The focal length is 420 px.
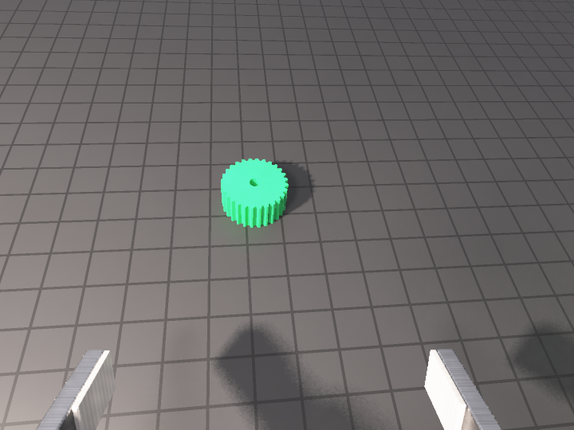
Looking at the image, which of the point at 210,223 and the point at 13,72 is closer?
the point at 210,223

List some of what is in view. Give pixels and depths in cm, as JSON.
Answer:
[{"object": "gear", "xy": [253, 192], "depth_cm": 23.8}]

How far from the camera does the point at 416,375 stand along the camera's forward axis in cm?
20.1

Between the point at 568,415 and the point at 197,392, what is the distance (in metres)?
0.171

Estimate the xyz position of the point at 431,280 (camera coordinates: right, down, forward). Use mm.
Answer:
(80, 36, 233)

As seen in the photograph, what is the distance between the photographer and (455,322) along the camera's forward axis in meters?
0.219

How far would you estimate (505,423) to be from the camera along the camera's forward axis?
0.191 m

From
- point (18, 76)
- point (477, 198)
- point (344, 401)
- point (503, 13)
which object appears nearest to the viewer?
point (344, 401)

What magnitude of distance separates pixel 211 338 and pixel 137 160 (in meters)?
0.130

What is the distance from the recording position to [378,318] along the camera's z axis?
0.217 metres

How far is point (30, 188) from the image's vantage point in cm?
25.1

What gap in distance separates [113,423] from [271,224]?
125 mm

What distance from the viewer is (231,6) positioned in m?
0.396

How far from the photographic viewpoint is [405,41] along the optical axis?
381mm

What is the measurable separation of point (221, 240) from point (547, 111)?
0.914ft

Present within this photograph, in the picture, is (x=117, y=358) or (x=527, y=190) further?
(x=527, y=190)

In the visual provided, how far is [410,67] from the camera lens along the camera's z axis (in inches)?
14.06

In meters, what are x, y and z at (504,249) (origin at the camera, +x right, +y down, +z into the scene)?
(0.128, 0.020, 0.249)
